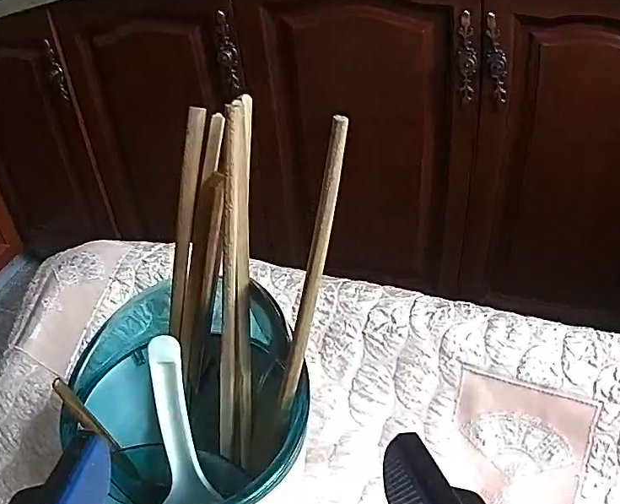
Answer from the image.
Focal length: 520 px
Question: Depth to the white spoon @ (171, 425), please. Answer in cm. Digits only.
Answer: 21.6

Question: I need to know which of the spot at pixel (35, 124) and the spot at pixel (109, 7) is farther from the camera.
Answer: spot at pixel (35, 124)

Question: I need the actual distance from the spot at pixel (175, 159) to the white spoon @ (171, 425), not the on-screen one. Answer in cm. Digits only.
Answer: 89.6

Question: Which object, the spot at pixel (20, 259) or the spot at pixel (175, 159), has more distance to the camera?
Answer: spot at pixel (20, 259)

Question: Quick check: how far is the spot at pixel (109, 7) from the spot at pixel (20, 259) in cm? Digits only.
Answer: 88.0

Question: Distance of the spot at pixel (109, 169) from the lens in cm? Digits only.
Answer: 110.9

